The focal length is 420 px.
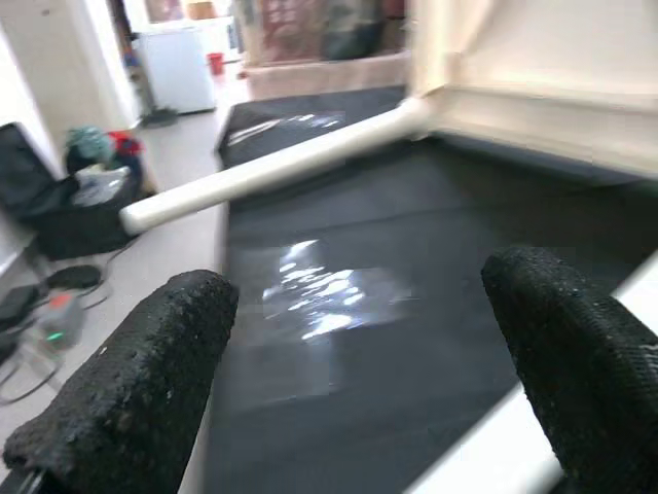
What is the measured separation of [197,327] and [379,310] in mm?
189

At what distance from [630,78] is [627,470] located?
15.57 inches

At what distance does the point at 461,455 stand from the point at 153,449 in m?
0.148

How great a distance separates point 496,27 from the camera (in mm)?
425

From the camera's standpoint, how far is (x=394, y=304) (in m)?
0.262

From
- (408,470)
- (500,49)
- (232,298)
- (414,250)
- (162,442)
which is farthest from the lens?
(500,49)

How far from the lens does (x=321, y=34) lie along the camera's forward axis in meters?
1.197

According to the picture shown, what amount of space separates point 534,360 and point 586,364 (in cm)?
1.5

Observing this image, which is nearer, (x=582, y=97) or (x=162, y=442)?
(x=162, y=442)

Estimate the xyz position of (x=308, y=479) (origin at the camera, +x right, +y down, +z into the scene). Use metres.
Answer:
(-0.010, 0.096, 0.169)

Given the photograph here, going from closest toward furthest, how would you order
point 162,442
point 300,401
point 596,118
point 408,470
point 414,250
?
point 162,442 → point 408,470 → point 300,401 → point 414,250 → point 596,118

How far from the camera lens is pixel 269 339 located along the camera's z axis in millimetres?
244

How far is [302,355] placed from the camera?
230 millimetres

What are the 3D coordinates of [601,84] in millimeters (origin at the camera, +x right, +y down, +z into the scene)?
(240, -144, 369)

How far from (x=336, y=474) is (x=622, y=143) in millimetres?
371

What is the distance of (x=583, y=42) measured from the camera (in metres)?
0.368

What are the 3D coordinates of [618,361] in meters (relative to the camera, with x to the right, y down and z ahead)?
(0.042, 0.017, 0.060)

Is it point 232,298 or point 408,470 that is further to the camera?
point 408,470

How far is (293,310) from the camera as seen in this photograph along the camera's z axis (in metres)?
0.266

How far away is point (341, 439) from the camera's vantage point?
184 mm

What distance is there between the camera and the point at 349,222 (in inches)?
14.15

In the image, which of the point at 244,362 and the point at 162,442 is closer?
the point at 162,442
